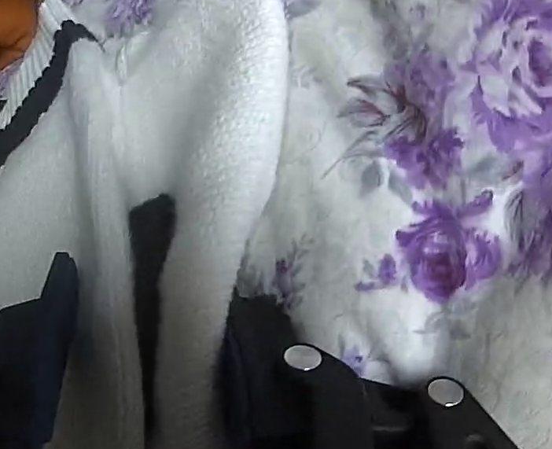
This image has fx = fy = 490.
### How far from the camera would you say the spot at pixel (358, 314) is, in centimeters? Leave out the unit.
8.7

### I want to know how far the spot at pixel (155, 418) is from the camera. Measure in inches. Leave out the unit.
3.6

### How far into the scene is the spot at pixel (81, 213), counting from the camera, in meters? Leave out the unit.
0.119

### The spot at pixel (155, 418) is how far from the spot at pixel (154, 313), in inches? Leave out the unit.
0.9

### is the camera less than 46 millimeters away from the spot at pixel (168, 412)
no

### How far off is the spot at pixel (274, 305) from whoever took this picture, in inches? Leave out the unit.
3.9

